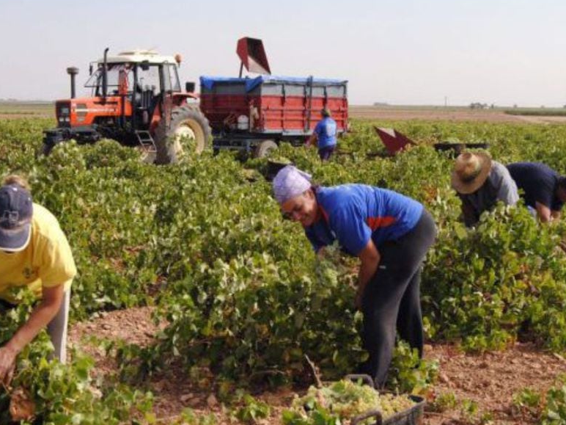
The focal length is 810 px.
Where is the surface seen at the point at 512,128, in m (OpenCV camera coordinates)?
(9.69, -3.53, 34.74)

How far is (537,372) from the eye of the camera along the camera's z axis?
5492 millimetres

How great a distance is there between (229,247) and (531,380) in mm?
2622

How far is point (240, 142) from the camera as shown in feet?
59.3

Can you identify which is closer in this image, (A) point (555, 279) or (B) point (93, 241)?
(A) point (555, 279)

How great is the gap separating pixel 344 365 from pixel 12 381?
2.10m

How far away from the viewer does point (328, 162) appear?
48.0ft

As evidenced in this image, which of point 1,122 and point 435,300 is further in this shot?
point 1,122

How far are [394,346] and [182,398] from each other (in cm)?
135

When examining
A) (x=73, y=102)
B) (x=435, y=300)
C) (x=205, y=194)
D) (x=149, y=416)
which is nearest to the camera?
(x=149, y=416)

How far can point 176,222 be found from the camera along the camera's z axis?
27.4 ft

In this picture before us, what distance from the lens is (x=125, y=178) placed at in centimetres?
1206

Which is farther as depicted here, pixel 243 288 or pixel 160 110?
pixel 160 110

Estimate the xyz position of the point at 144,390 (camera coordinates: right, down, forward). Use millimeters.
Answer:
(-864, 1105, 5002)

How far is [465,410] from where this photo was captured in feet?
15.4

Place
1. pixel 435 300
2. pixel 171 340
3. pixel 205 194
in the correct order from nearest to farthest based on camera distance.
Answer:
pixel 171 340, pixel 435 300, pixel 205 194

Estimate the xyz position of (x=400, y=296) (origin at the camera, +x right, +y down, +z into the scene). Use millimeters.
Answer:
(688, 490, 4785)

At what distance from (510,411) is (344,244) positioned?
57.1 inches

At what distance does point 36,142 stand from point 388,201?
1978cm

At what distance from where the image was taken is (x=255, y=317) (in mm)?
5018

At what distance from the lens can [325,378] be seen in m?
5.03

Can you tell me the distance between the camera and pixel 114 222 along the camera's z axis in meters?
8.06

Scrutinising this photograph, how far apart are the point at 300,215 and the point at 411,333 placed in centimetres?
137
